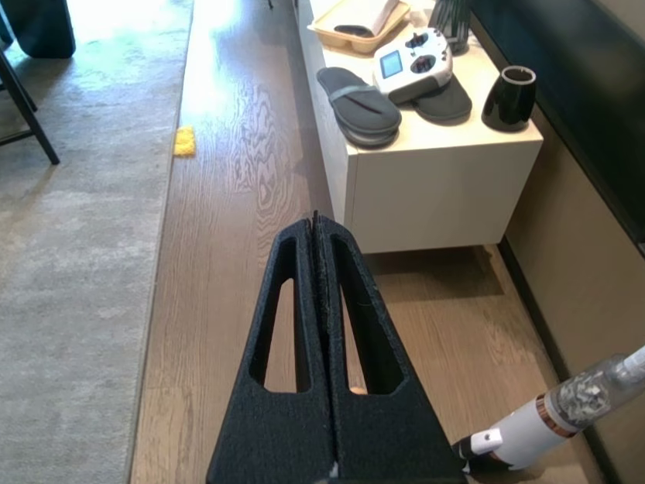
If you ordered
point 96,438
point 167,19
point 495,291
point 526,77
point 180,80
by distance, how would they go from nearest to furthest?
point 96,438 < point 526,77 < point 495,291 < point 180,80 < point 167,19

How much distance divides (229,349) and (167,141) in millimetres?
841

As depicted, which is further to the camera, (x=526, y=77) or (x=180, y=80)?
(x=180, y=80)

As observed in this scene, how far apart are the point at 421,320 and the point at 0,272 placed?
3.587 feet

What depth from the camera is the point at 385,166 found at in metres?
1.00

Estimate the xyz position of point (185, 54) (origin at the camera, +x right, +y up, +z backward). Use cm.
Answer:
(-58.3, 78.8, -204.0)

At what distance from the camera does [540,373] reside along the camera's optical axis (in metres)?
1.13

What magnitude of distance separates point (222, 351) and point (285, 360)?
5.71 inches

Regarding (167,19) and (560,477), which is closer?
(560,477)

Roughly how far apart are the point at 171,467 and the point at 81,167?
1.03m

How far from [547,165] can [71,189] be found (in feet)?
4.26

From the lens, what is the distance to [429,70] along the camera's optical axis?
105.0cm

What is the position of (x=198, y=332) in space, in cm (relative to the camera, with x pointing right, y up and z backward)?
(-29.7, -21.2, -114.3)

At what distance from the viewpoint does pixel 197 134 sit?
1666 mm

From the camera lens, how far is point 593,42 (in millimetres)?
970

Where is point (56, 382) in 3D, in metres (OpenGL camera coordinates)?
(-0.594, -0.311, -1.033)

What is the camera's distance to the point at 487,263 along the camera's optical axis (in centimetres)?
133.2

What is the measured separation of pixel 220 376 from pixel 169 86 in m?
1.25

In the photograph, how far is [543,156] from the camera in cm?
113.4

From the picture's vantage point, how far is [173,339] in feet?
3.70

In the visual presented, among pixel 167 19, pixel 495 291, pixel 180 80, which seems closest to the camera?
pixel 495 291

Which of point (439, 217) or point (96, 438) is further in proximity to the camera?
point (439, 217)

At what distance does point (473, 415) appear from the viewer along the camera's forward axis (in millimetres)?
1048
